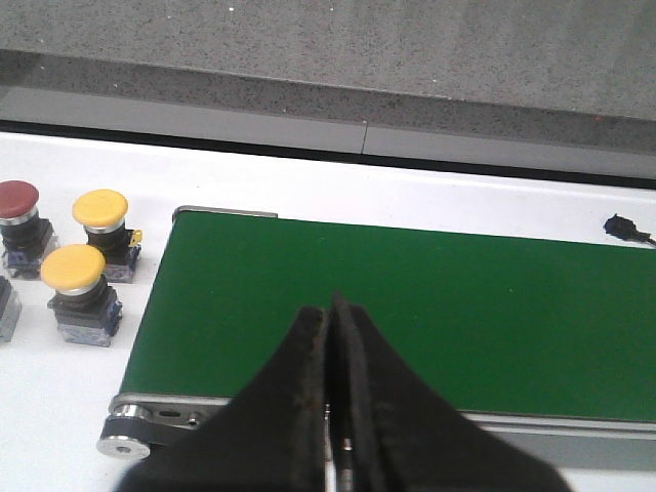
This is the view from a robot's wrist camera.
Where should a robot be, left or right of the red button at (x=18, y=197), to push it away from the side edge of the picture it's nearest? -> Left
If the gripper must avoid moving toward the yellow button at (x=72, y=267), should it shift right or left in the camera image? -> Right
